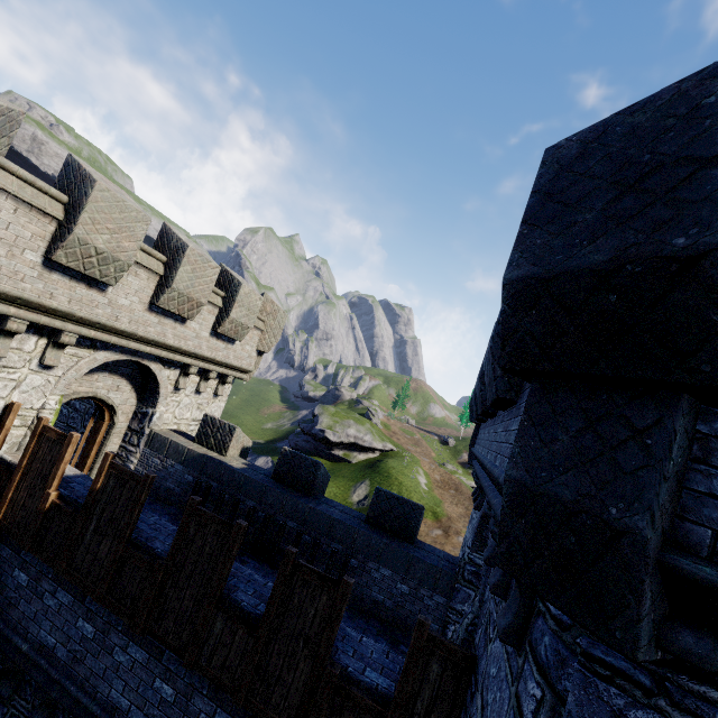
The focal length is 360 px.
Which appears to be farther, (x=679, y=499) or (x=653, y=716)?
(x=653, y=716)

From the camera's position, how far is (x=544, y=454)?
2336mm

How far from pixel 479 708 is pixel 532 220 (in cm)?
478

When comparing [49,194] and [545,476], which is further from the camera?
[49,194]

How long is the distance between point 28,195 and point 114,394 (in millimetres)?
5888

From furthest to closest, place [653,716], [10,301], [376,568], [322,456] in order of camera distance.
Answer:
[322,456]
[376,568]
[10,301]
[653,716]

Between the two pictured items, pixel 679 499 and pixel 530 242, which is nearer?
pixel 679 499

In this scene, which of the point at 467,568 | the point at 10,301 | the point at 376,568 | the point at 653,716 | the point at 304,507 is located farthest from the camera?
the point at 304,507

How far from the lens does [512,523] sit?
8.03ft

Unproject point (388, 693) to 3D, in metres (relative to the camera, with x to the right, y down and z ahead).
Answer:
(0.41, 4.58, 4.91)

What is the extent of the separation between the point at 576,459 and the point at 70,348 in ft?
33.9

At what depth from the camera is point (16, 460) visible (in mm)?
7684

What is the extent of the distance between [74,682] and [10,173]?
8913 millimetres

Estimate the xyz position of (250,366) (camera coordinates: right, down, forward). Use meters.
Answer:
(-4.36, 0.29, 14.45)

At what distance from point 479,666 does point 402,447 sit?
181 feet

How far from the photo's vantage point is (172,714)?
18.3ft

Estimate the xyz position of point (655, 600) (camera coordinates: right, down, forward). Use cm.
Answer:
(150, 122, 181)

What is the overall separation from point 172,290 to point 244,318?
3108mm

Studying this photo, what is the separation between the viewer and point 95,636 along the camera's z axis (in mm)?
6211

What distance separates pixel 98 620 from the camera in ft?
20.5

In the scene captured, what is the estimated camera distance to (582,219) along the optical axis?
231cm

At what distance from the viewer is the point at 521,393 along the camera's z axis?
4.21m

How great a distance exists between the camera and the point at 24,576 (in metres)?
6.88
